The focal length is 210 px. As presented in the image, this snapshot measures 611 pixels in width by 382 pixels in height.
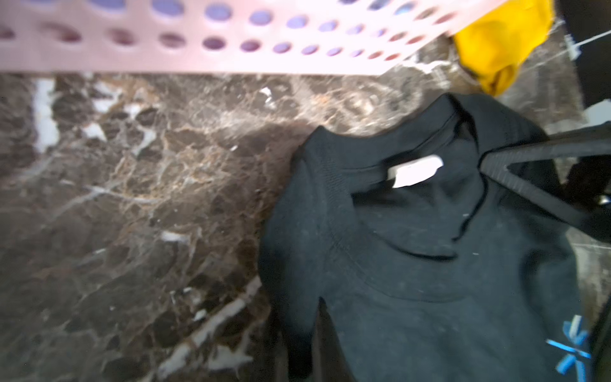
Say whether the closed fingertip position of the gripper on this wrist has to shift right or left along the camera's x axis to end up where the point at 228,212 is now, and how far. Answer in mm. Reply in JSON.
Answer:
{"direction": "left", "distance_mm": 35}

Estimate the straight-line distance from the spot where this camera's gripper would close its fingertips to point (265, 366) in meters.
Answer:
0.035

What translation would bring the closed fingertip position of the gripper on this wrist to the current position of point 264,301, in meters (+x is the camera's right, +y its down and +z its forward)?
(-0.018, 0.002, 0.008)

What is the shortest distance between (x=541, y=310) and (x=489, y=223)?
0.084 metres

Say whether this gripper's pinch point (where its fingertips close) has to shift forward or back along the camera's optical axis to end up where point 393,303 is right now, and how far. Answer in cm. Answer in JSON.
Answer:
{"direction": "forward", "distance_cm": 2.4}

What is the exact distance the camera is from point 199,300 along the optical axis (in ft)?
0.303

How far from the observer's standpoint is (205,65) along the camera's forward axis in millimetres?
95

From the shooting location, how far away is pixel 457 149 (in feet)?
0.514

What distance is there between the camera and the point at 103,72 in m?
0.088

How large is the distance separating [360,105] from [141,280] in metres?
0.148

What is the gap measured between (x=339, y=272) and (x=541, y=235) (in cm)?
18.7

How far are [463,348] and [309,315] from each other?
122mm

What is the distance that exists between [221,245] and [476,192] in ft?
0.581

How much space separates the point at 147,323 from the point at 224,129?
0.083 meters

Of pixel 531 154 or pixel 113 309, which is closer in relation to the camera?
pixel 113 309

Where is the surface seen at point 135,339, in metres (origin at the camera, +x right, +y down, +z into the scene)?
(-0.064, 0.055, 0.082)

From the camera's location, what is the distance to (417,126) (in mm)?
151

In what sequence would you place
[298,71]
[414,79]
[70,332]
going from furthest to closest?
[414,79] > [298,71] > [70,332]

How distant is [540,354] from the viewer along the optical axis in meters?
0.161

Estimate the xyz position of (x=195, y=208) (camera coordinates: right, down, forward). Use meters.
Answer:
(-0.047, 0.009, 0.096)

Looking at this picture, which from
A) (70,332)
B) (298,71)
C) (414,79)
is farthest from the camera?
(414,79)

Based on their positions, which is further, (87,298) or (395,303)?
(395,303)

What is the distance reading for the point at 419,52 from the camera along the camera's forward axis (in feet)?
0.598

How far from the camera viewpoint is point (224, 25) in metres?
0.076

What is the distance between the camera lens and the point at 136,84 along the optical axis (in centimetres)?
9.2

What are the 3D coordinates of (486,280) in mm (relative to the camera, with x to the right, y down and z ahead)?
(133, 64, 153)

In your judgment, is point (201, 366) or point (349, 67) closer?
point (201, 366)
